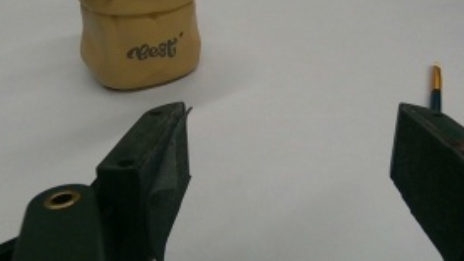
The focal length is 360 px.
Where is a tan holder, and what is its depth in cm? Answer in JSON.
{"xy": [141, 32], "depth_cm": 23.0}
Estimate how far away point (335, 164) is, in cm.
22.1
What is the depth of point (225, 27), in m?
0.330
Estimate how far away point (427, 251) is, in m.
0.183
